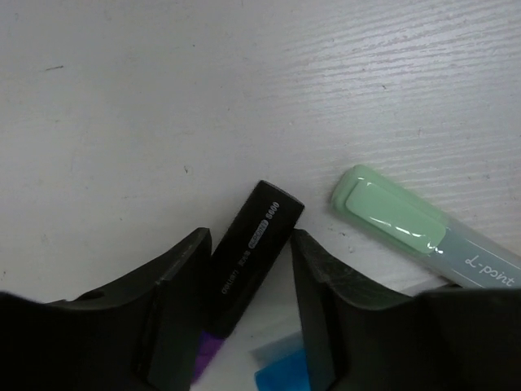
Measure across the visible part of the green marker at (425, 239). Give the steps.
Physical size ~ 2.2 cm
Endpoints: (415, 257), (442, 212)
Apparent size = sqrt((442 - 415)**2 + (257 - 212)**2) = 52 px
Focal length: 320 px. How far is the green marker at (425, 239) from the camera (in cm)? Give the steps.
Depth = focal length * physical size / apparent size = 320 * 2.2 / 52 = 13.5 cm
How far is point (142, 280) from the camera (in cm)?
8.5
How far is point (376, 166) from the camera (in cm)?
14.1
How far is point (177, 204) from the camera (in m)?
0.16
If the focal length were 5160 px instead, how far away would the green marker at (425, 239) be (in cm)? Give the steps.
Depth = focal length * physical size / apparent size = 5160 * 2.2 / 52 = 218.3 cm
